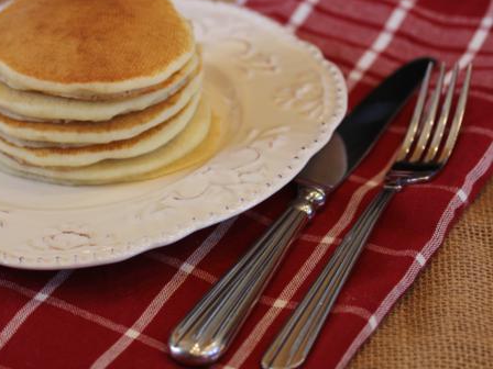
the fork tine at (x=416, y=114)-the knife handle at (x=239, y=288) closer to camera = knife handle
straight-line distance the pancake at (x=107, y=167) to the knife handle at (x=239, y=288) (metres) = 0.085
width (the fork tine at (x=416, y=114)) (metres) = 0.003
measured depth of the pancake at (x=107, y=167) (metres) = 0.487
